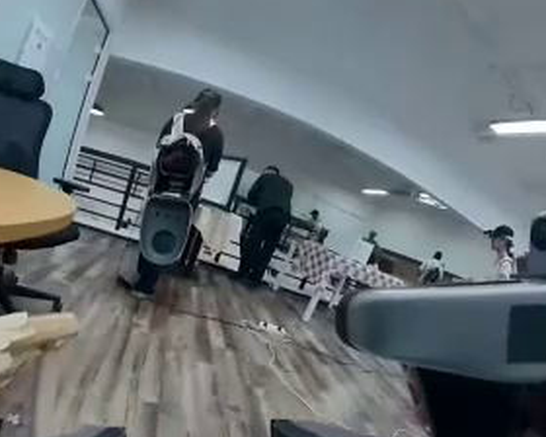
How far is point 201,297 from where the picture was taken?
2.397 m

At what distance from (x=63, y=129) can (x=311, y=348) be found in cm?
314.8

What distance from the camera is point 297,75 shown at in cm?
363.9

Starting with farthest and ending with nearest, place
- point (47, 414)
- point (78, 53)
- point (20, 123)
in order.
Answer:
1. point (78, 53)
2. point (20, 123)
3. point (47, 414)

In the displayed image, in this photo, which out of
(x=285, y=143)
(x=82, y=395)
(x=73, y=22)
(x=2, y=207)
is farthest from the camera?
(x=285, y=143)

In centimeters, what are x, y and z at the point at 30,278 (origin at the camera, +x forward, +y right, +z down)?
(140.5, -150.1, 32.5)

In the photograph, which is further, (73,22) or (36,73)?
(73,22)

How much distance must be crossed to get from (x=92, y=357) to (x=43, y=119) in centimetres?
125.8

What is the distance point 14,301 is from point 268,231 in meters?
2.680

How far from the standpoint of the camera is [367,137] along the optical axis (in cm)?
399.9

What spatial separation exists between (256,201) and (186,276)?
1263 millimetres

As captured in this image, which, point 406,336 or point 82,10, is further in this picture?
point 82,10

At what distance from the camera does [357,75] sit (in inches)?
150.41

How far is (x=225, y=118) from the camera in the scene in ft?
16.318

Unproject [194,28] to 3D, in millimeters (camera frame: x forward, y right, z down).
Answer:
(3233, -809, -2299)

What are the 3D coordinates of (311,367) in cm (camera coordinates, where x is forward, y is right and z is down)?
(192.4, 30.4, 102.1)

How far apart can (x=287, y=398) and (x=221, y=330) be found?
0.698m

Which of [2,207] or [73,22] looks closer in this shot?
[2,207]

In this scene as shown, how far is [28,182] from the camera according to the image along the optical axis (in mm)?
643

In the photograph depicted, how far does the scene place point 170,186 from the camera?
1.754 m

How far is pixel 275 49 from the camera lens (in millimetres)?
3521

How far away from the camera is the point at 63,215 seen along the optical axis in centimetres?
41.7

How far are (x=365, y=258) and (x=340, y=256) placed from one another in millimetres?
492
